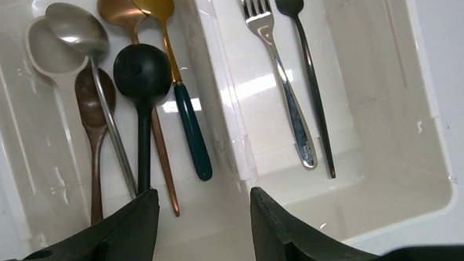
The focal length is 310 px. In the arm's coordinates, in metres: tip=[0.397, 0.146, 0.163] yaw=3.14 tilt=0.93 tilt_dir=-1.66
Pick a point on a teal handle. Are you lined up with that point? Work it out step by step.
Teal handle: pixel (199, 150)
Spot straight below the gripper: (194, 184)
Gap right in the picture ≈ 0.004 m
Gap up in the picture ≈ 0.029 m
Picture right, in the arm's axes = (cos(yaw), sin(yaw)) = (cos(3.14), sin(3.14)) = (-1.000, 0.002)
Picture up, in the arm's axes = (-sin(yaw), cos(yaw)) = (-0.002, -1.000)
Move = gap right · picture right + gap up · picture up = 0.004 · (-1.000, 0.002) + 0.029 · (-0.002, -1.000) = (-0.004, -0.029) m
New position = tip + move = (0.397, 0.146) + (-0.004, -0.029) = (0.393, 0.117) m
Length of the move = √((-0.004)² + (-0.029)²) = 0.029 m
Lined up (within 0.02 m)? 0.029 ≥ 0.02, so no
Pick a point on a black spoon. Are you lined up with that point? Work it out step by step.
Black spoon: pixel (143, 70)
Spot straight below the gripper: (194, 184)
Gap right in the picture ≈ -0.040 m
Gap up in the picture ≈ 0.089 m
Picture right, in the arm's axes = (cos(yaw), sin(yaw)) = (cos(3.14), sin(3.14)) = (-1.000, 0.002)
Picture up, in the arm's axes = (-sin(yaw), cos(yaw)) = (-0.002, -1.000)
Move = gap right · picture right + gap up · picture up = -0.040 · (-1.000, 0.002) + 0.089 · (-0.002, -1.000) = (0.040, -0.089) m
New position = tip + move = (0.397, 0.146) + (0.040, -0.089) = (0.437, 0.057) m
Length of the move = √(0.040² + (-0.089)²) = 0.098 m
Lined up (within 0.02 m)? 0.098 ≥ 0.02, so no
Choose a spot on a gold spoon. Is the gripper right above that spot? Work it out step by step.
Gold spoon: pixel (118, 11)
Spot straight below the gripper: (194, 184)
Gap right in the picture ≈ -0.062 m
Gap up in the picture ≈ 0.143 m
Picture right, in the arm's axes = (cos(yaw), sin(yaw)) = (cos(3.14), sin(3.14)) = (-1.000, 0.002)
Picture up, in the arm's axes = (-sin(yaw), cos(yaw)) = (-0.002, -1.000)
Move = gap right · picture right + gap up · picture up = -0.062 · (-1.000, 0.002) + 0.143 · (-0.002, -1.000) = (0.062, -0.143) m
New position = tip + move = (0.397, 0.146) + (0.062, -0.143) = (0.459, 0.003) m
Length of the move = √(0.062² + (-0.143)²) = 0.156 m
Lined up (within 0.02 m)? 0.156 ≥ 0.02, so no
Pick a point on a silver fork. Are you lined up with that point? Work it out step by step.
Silver fork: pixel (259, 19)
Spot straight below the gripper: (194, 184)
Gap right in the picture ≈ 0.059 m
Gap up in the picture ≈ 0.149 m
Picture right, in the arm's axes = (cos(yaw), sin(yaw)) = (cos(3.14), sin(3.14)) = (-1.000, 0.002)
Picture up, in the arm's axes = (-sin(yaw), cos(yaw)) = (-0.002, -1.000)
Move = gap right · picture right + gap up · picture up = 0.059 · (-1.000, 0.002) + 0.149 · (-0.002, -1.000) = (-0.059, -0.149) m
New position = tip + move = (0.397, 0.146) + (-0.059, -0.149) = (0.338, -0.003) m
Length of the move = √((-0.059)² + (-0.149)²) = 0.160 m
Lined up (within 0.02 m)? 0.160 ≥ 0.02, so no
